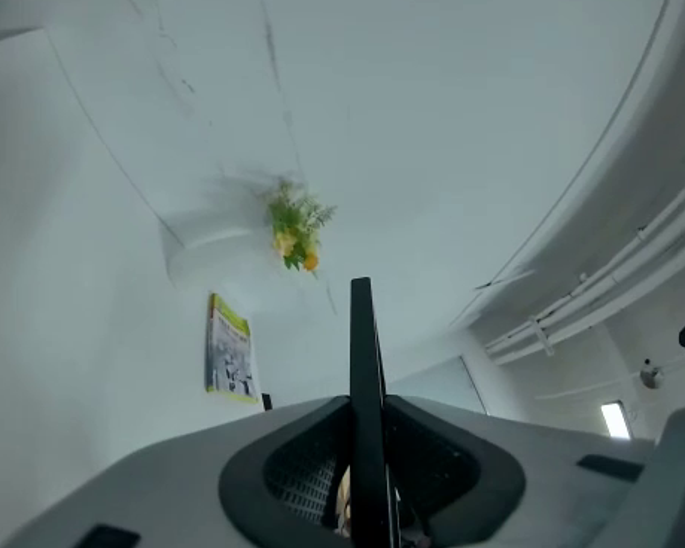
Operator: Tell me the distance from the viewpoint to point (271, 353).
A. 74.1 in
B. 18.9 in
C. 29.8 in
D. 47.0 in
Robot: D.
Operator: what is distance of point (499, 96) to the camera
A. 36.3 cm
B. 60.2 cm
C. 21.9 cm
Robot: A.
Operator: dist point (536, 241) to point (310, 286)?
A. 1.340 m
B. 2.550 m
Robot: A.
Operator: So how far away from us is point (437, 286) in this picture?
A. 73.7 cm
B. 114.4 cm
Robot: B.
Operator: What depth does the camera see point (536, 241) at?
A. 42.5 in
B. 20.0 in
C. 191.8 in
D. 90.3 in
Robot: A.
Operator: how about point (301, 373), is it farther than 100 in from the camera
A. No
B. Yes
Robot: A.
